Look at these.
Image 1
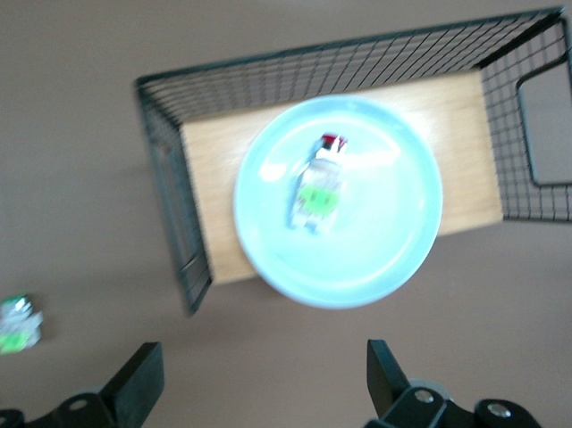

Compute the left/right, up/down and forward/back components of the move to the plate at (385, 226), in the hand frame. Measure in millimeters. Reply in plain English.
Travel 98mm right, 40mm up and 158mm forward.
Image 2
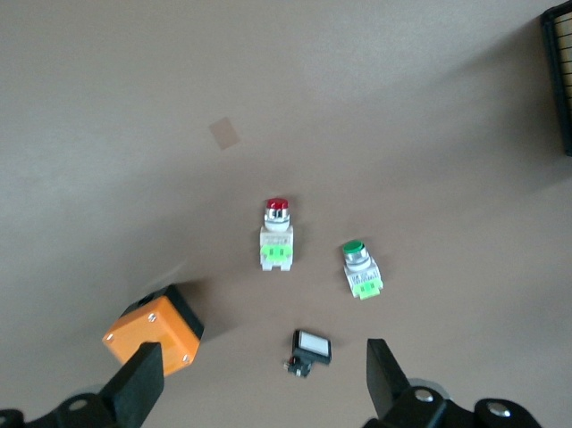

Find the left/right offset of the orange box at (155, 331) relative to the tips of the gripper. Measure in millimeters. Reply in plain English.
Looks like 135mm left.
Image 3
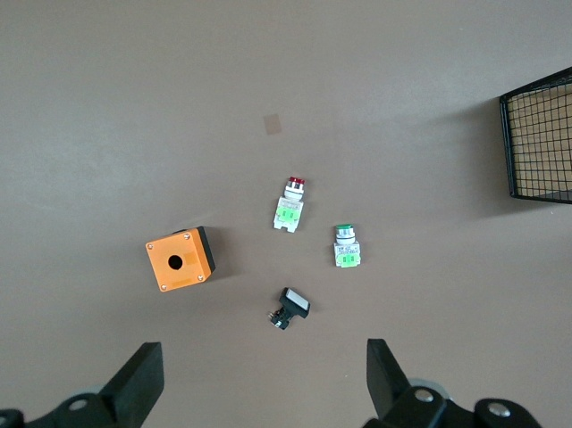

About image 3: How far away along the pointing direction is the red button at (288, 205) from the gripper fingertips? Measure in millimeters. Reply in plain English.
Roughly 364mm.
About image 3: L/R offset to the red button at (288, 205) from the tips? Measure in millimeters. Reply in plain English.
9mm right, more or less.
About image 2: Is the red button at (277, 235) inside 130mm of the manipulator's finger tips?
no
